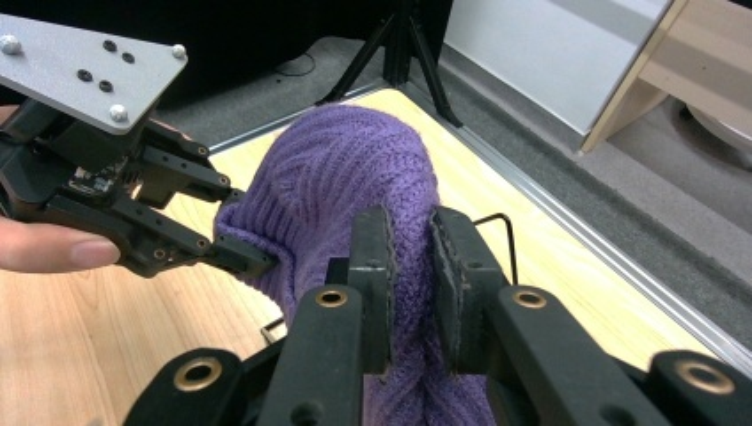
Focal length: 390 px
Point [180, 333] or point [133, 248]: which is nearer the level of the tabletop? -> point [180, 333]
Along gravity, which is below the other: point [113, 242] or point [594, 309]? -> point [594, 309]
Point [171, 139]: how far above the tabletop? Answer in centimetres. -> around 21.0 centimeters
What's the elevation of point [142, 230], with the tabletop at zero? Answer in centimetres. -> around 20.8 centimeters
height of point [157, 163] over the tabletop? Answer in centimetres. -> around 20.9 centimeters
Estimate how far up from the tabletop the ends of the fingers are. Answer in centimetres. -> around 27.1 centimeters
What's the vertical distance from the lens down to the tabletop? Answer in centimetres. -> around 36.3 centimeters
